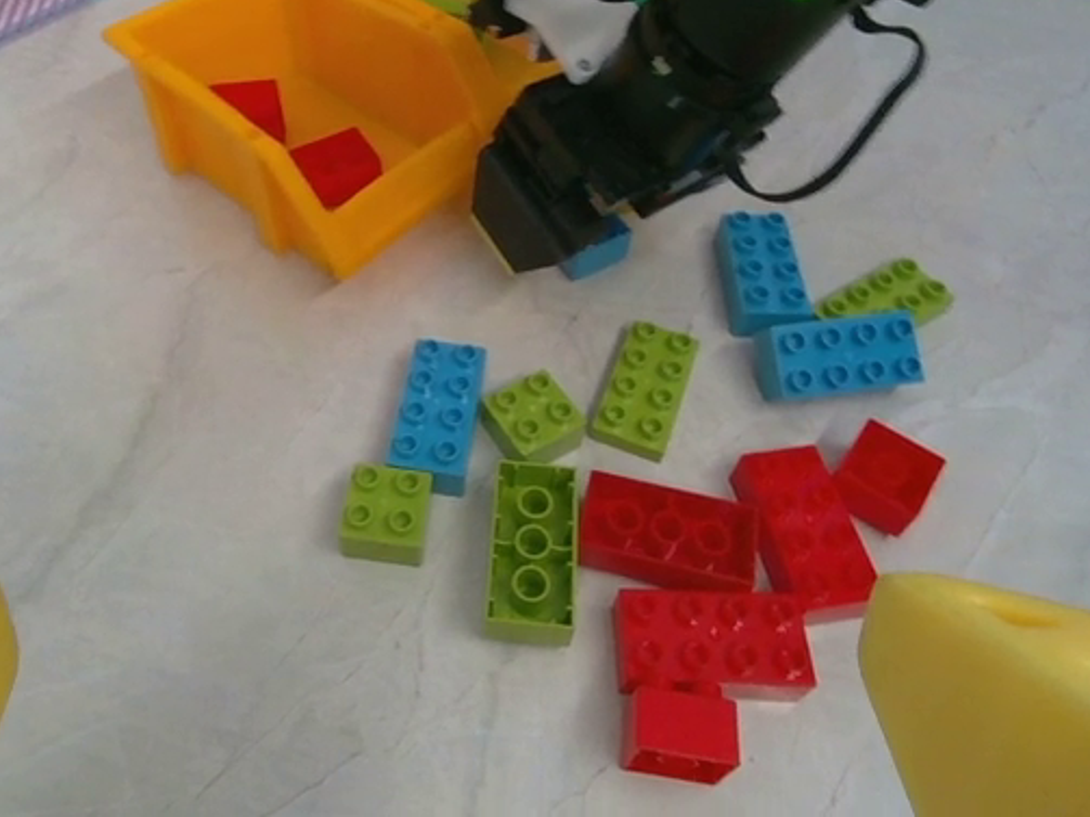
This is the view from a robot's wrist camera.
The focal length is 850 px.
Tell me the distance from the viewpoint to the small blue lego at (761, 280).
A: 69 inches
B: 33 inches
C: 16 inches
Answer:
C: 16 inches
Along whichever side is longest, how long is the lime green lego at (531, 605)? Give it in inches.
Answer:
3 inches
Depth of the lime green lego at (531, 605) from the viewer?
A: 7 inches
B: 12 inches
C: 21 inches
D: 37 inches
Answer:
B: 12 inches
